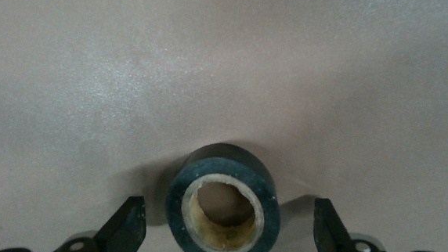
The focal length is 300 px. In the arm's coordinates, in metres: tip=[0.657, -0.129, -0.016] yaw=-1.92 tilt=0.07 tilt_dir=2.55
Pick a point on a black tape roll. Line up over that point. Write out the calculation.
Black tape roll: pixel (223, 215)
Spot straight below the gripper: (229, 219)
Offset right in the image ≈ -0.001 m
Offset up in the image ≈ 0.009 m
Image right, in the arm's axes = (cos(yaw), sin(yaw)) = (cos(-1.92), sin(-1.92)) = (-0.342, -0.940)
Image up, in the arm's axes = (-sin(yaw), cos(yaw)) = (0.940, -0.342)
Move = offset right · image right + offset up · image up = -0.001 · (-0.342, -0.940) + 0.009 · (0.940, -0.342) = (0.009, -0.002) m
Goal = tip + move = (0.657, -0.129) + (0.009, -0.002) = (0.666, -0.131) m
Distance to move = √(0.009² + (-0.002)²) = 0.009 m
Lined up already (within 0.02 m)? 0.009 < 0.02, so yes
